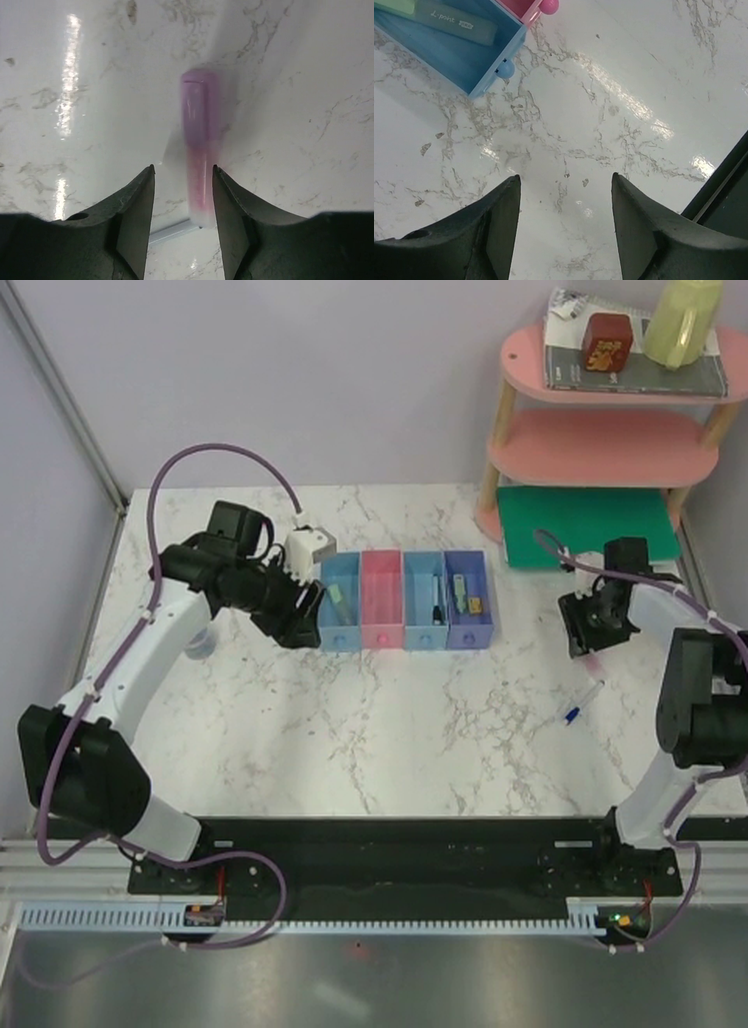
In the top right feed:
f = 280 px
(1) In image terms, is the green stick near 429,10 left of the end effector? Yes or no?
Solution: yes
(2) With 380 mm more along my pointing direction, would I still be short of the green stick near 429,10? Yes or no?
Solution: no
